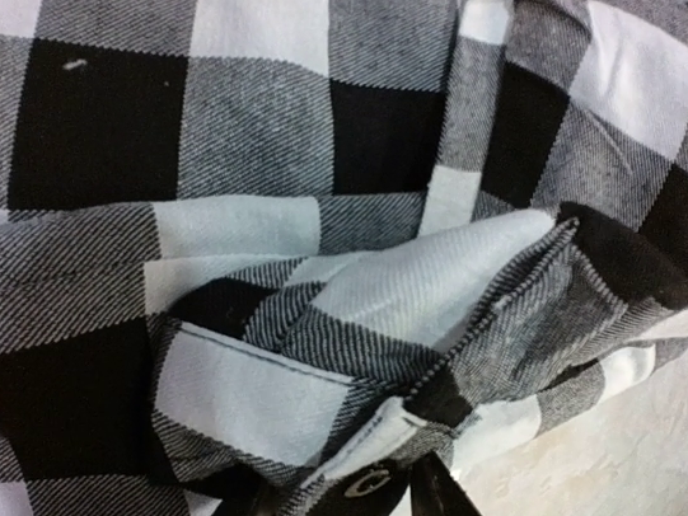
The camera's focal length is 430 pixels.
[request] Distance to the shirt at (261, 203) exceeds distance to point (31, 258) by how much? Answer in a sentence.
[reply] With point (31, 258) set to zero depth, the shirt at (261, 203) sits at 0.024m.
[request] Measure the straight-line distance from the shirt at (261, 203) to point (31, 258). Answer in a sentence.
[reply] The distance from the shirt at (261, 203) to point (31, 258) is 0.050m.
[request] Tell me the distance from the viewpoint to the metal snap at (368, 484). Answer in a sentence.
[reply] The range from the camera to the metal snap at (368, 484) is 0.084m.
